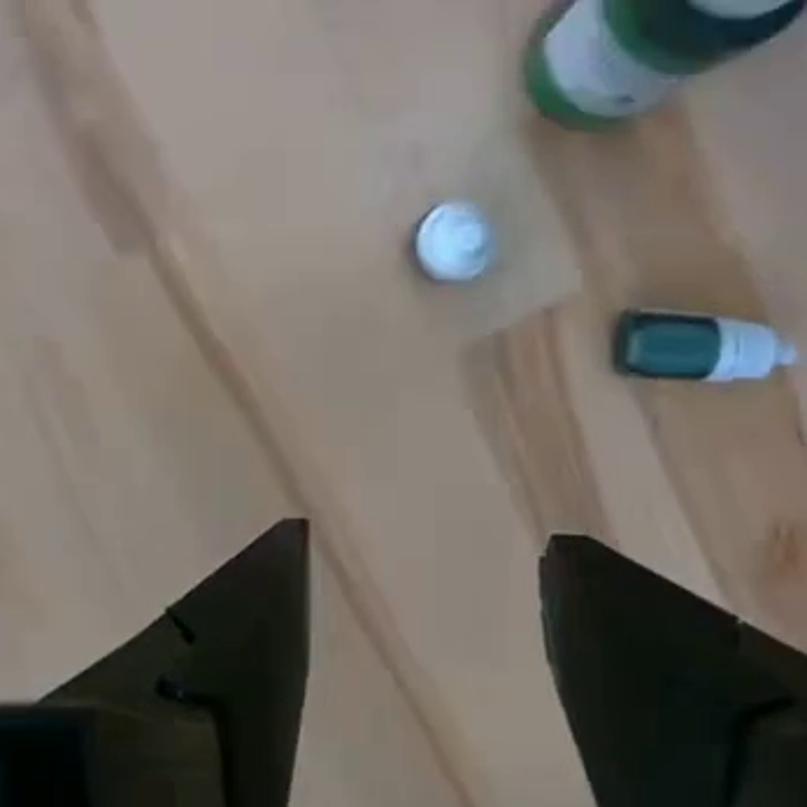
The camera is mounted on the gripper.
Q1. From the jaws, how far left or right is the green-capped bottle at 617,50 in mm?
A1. right 38 mm

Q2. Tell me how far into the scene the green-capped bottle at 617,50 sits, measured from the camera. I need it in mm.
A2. 145 mm

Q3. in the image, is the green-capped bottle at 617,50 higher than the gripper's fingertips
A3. yes

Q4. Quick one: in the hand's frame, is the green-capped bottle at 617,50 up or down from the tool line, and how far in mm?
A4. up 74 mm

